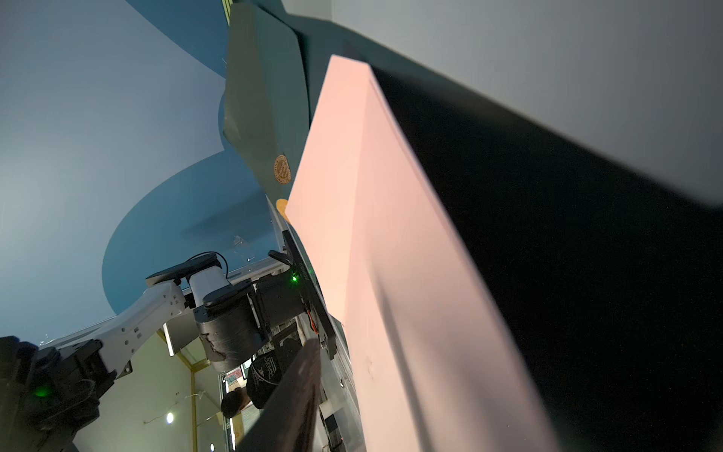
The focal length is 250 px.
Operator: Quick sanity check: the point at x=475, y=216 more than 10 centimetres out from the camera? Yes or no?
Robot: no
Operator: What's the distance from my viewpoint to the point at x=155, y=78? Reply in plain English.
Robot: The point at x=155, y=78 sits about 42.6 centimetres away.
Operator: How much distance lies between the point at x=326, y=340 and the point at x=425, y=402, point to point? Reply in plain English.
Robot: That's roughly 26.5 centimetres.
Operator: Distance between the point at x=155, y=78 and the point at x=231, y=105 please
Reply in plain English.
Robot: Estimated: 30.3 centimetres.
